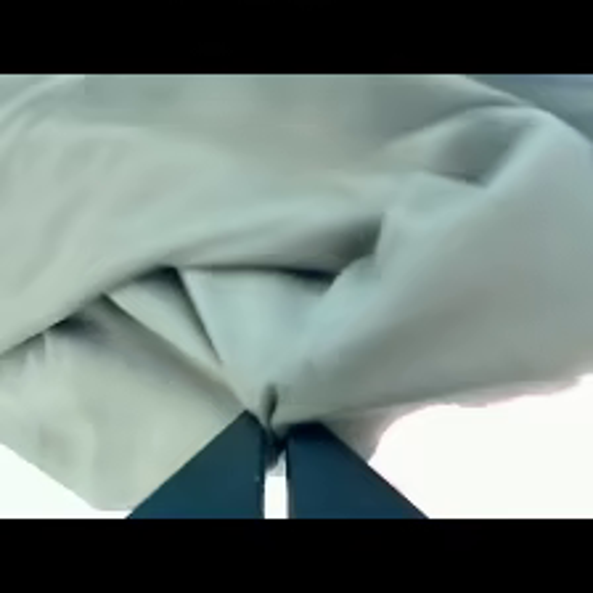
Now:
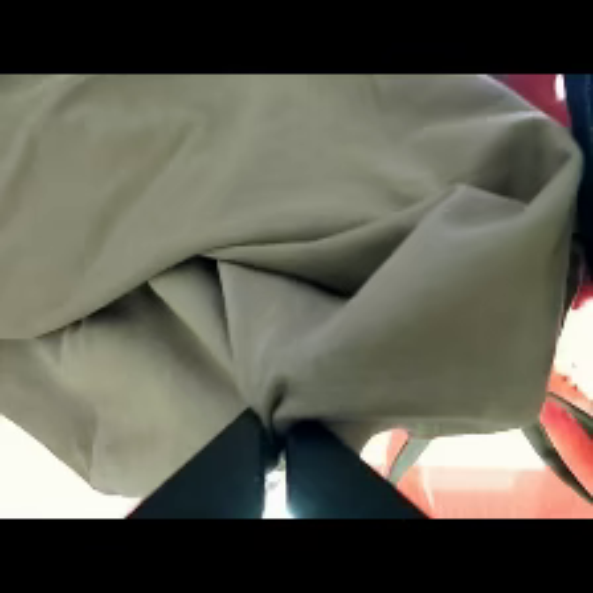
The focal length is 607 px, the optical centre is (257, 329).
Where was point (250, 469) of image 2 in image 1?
on the gripper
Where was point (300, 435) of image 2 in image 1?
on the gripper
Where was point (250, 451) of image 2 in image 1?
on the gripper
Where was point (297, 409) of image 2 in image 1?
moved
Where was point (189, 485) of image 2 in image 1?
on the gripper
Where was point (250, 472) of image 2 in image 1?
on the gripper
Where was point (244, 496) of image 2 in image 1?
on the gripper
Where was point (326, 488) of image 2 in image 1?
on the gripper
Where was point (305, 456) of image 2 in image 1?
on the gripper
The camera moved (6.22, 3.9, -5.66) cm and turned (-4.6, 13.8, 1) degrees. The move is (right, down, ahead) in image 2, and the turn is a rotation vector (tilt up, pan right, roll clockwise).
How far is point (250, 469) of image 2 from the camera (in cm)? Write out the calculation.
Match in image 1: it moves with the camera, so can't triangulate
Estimated depth ≈ 12.3 cm
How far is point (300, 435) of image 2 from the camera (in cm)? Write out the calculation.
Match in image 1: it moves with the camera, so can't triangulate
Estimated depth ≈ 13.9 cm
